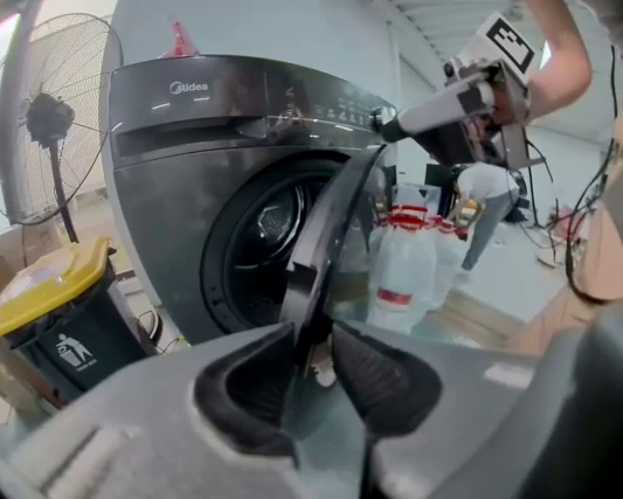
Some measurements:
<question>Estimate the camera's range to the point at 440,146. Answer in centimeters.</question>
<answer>15 centimeters</answer>
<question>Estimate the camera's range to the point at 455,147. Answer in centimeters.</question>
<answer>14 centimeters</answer>
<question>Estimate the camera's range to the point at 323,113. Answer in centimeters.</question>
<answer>24 centimeters</answer>
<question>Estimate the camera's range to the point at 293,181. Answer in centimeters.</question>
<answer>26 centimeters</answer>
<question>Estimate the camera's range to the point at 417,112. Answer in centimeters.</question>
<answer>11 centimeters</answer>
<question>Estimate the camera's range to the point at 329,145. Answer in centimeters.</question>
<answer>27 centimeters</answer>
